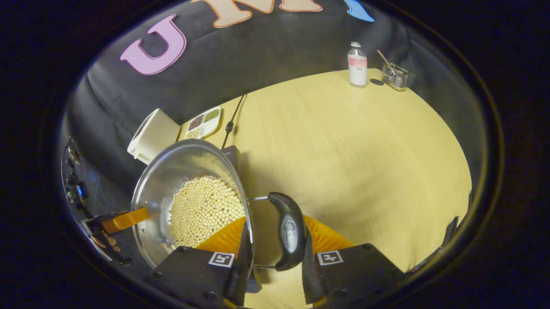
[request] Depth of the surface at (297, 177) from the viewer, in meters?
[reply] ~0.274 meters
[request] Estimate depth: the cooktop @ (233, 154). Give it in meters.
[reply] ~0.286 meters
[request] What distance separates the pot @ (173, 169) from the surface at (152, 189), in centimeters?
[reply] ~8.3 centimeters
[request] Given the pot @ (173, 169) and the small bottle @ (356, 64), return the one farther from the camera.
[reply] the small bottle
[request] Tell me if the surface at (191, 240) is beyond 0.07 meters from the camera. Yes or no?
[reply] yes
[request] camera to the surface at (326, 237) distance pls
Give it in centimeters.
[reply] ~8.8 centimeters
